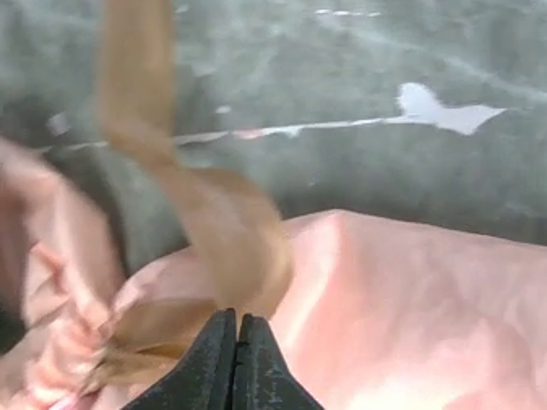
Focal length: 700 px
Q1. I'd like to know which is nearer the camera: point x=443, y=303 or point x=221, y=256.
A1. Point x=443, y=303.

Q2. I'd like to know which is nearer the camera: point x=211, y=47 or point x=404, y=292.
A2. Point x=404, y=292.

Q3. Compute the depth of point x=52, y=389 in camera coordinates. No need to be exact.
A3. 9 inches.

Q4. Judging from the image, how far is point x=88, y=156 from point x=443, y=303? No need to be exact.
A4. 5 inches.

